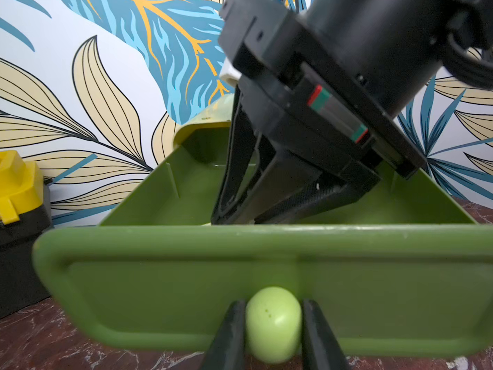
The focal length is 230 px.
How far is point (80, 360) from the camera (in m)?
0.259
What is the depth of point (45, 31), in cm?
38.7
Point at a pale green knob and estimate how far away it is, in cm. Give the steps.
Pixel: (273, 331)
Endpoints: (246, 325), (301, 325)
Apparent size = 301 - 246 = 55 px
Physical size: about 1.9 cm
Distance = focal length * physical size / apparent size = 230 * 1.9 / 55 = 7.9 cm
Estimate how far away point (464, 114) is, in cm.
51.2
